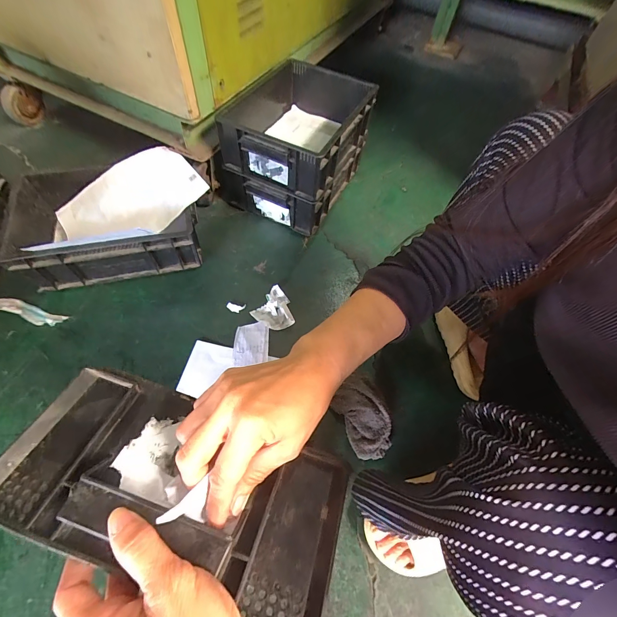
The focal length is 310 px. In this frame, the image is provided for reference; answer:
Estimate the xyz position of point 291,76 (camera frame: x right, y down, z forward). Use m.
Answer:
(-0.046, -0.619, 0.827)

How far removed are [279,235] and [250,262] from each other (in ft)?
0.364

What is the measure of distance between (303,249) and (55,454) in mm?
619

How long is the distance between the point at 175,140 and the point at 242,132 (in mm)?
188

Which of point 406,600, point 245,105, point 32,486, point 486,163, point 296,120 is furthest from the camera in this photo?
point 296,120

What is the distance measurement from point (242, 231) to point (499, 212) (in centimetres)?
62.5

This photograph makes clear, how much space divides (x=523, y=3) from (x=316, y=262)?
1.847 m

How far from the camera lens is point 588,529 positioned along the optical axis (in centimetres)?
14.4

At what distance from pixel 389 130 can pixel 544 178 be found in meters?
1.434

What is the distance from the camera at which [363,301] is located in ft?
0.922

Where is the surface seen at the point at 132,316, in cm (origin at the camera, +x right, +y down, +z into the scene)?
(-37.1, 1.7, 65.5)

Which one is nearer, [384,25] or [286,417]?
[286,417]

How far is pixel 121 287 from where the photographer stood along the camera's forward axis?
66.7 centimetres

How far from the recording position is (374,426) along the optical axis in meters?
0.544

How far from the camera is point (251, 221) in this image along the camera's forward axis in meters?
0.795

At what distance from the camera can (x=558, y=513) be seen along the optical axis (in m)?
0.152

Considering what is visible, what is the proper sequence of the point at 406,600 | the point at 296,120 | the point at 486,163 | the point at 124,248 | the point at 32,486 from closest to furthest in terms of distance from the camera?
the point at 32,486 < the point at 486,163 < the point at 406,600 < the point at 124,248 < the point at 296,120

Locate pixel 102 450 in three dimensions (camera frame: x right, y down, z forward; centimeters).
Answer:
(-15.3, 10.5, 23.0)

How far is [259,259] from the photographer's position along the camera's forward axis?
737mm

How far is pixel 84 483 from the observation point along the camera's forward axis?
0.199 meters

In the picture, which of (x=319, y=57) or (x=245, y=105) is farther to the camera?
(x=319, y=57)

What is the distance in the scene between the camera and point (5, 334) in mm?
601

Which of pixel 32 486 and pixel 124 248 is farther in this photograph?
pixel 124 248
